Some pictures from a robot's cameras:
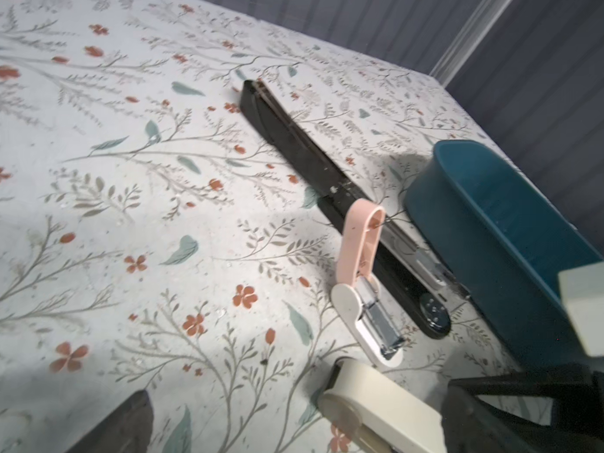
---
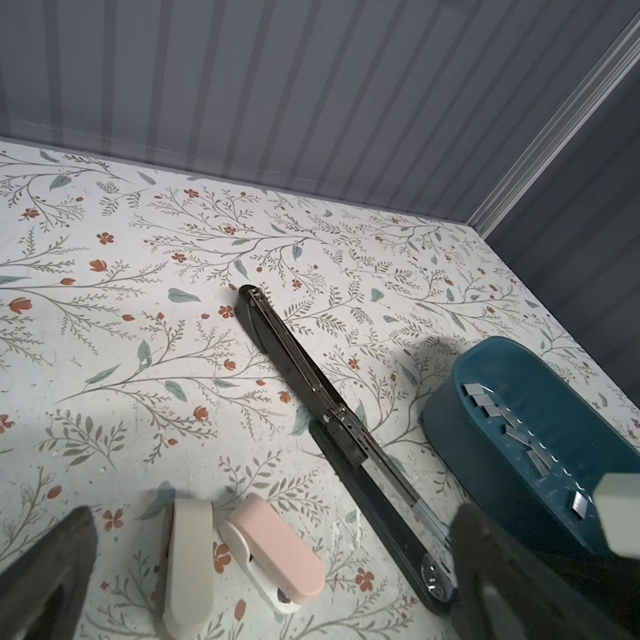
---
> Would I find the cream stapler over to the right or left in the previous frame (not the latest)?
Right.
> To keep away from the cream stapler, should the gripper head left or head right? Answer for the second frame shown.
Right.
